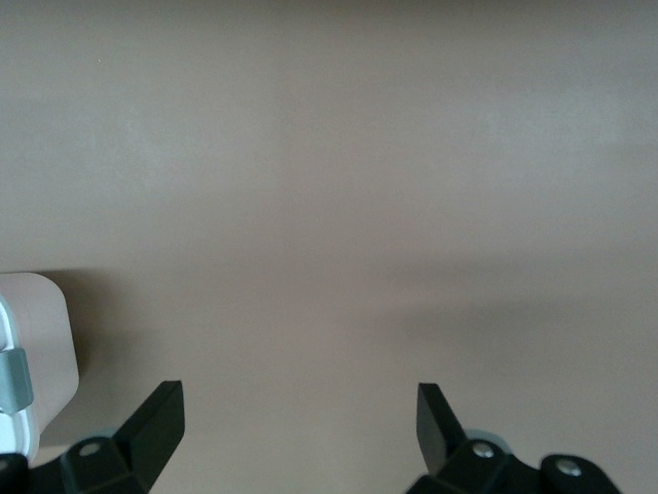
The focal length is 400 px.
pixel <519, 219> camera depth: 567 millimeters
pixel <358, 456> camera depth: 608 millimeters
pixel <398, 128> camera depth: 540 millimeters
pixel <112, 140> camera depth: 521 millimeters
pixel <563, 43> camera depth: 535 millimeters
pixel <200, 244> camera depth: 548 millimeters
